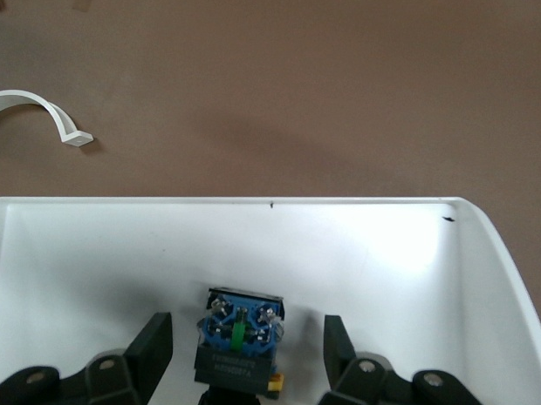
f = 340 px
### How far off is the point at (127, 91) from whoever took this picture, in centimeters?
approximately 42.4 centimeters

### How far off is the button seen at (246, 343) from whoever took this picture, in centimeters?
approximately 14.8 centimeters

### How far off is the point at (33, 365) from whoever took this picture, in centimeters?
approximately 18.6 centimeters

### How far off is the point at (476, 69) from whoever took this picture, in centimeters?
approximately 39.1 centimeters

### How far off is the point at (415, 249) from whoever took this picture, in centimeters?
approximately 17.1 centimeters

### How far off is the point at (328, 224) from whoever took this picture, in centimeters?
approximately 17.7 centimeters

